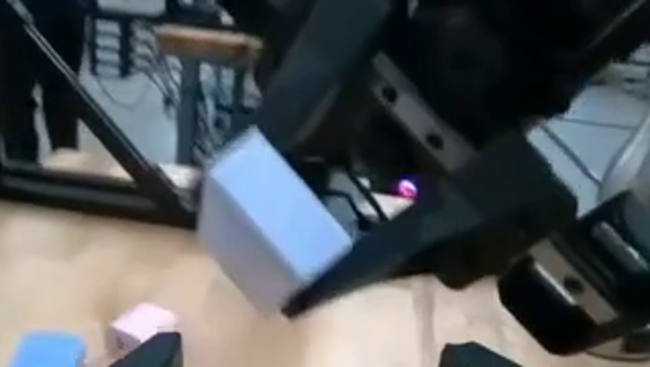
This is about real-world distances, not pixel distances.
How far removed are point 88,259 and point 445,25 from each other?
50.4cm

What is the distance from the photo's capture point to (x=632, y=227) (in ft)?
0.63

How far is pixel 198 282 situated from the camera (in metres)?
0.61

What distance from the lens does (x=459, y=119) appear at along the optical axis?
0.694ft

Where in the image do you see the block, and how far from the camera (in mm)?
(276, 235), 147 mm

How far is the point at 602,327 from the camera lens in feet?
0.68

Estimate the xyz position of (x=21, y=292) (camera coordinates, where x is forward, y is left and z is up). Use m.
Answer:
(0.550, 0.267, -0.095)

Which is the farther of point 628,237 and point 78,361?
point 78,361

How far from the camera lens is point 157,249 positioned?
26.06 inches

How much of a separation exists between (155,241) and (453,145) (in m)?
0.52

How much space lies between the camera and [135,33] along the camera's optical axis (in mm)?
2028

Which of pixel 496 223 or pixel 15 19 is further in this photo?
pixel 15 19

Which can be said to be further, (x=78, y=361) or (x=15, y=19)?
(x=15, y=19)

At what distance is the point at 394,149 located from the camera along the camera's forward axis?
0.23 metres

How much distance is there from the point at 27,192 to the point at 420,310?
1.464 ft

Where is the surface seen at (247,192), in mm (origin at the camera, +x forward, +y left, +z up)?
(149, 18, -2)

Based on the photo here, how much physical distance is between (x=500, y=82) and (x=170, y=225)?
22.04 inches

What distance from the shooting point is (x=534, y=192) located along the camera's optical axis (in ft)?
0.60
